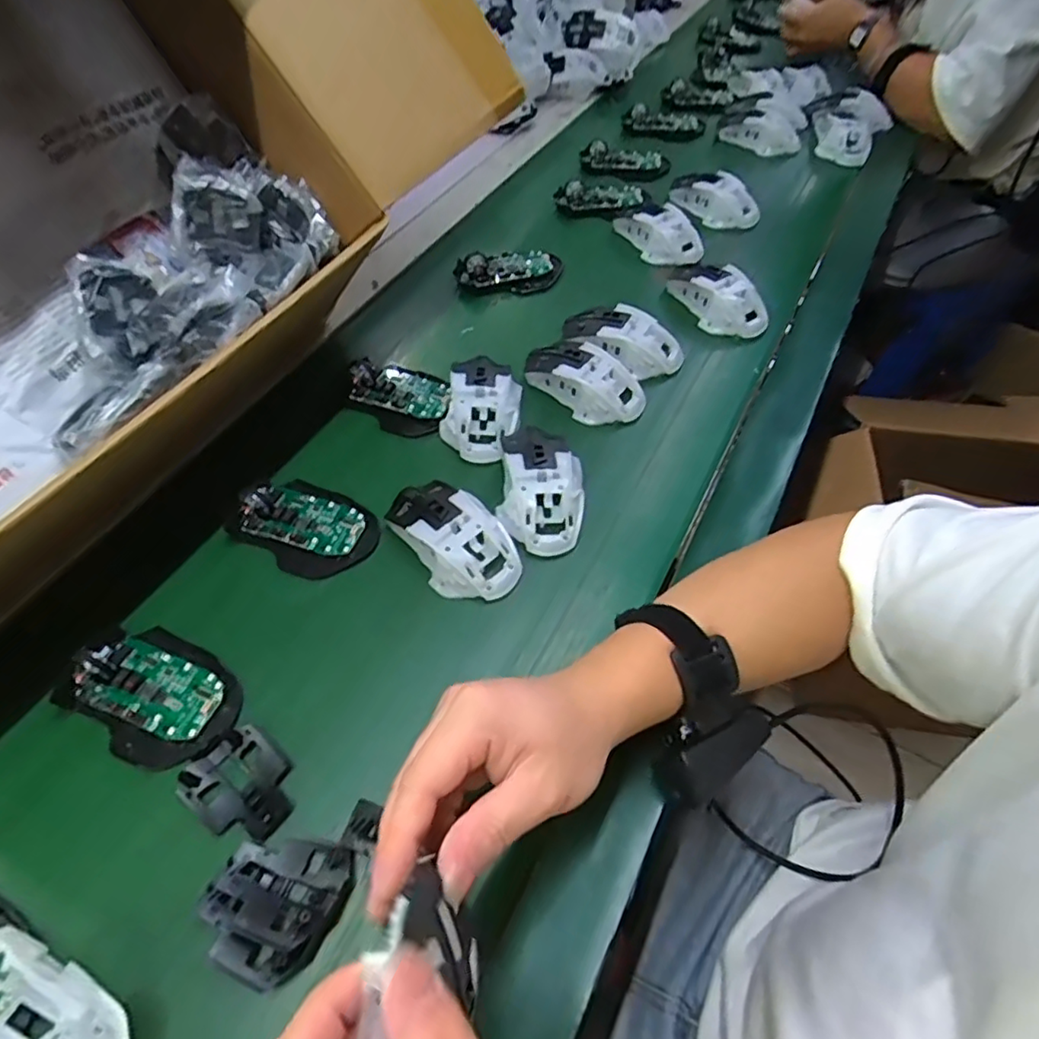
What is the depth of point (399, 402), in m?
0.53
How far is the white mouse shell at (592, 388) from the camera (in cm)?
54.5
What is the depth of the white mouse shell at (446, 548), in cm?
44.9
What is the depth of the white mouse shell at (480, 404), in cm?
52.0
